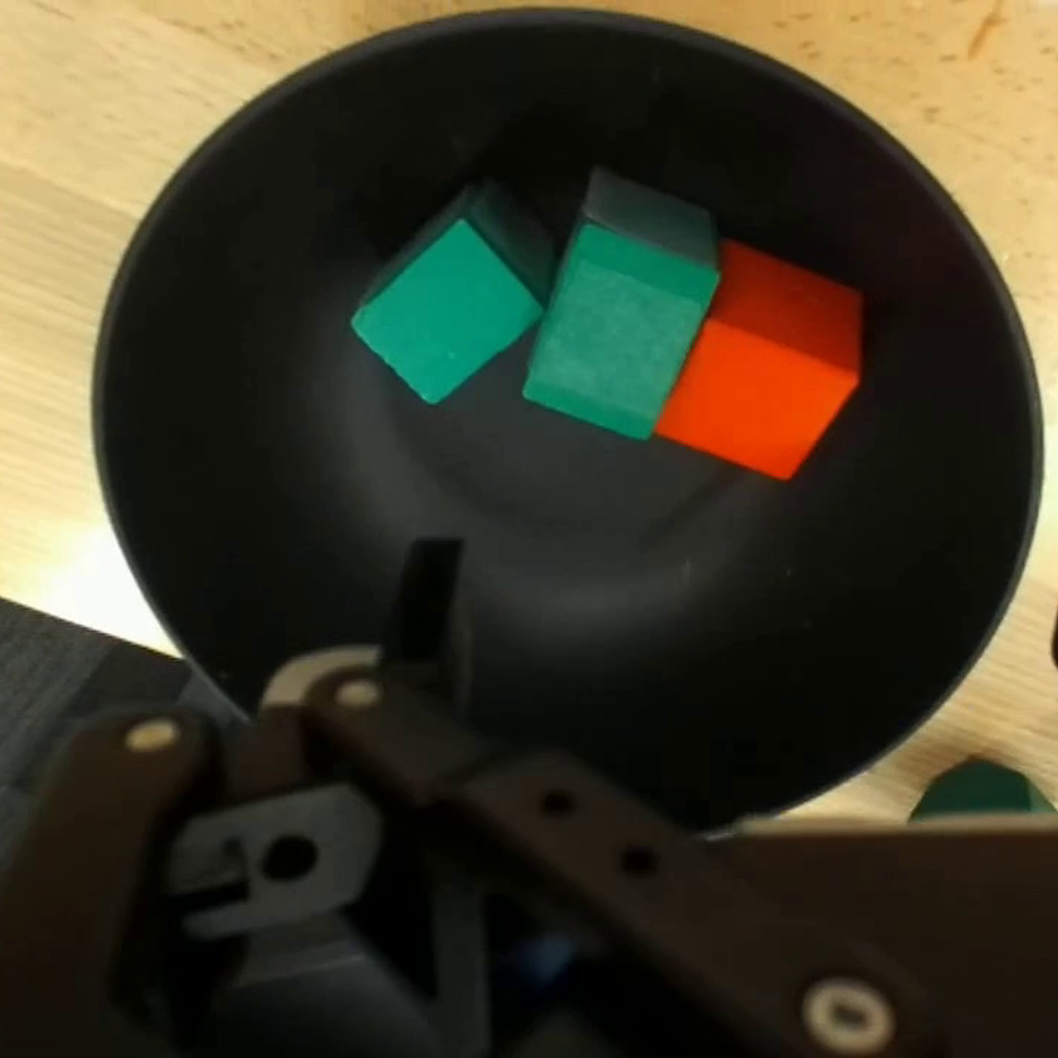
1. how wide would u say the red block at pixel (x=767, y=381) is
Maybe 0.031 m.
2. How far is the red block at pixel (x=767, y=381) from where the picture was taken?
Its depth is about 0.206 m.
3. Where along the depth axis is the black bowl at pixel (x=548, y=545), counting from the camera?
It's roughly 0.268 m from the lens.
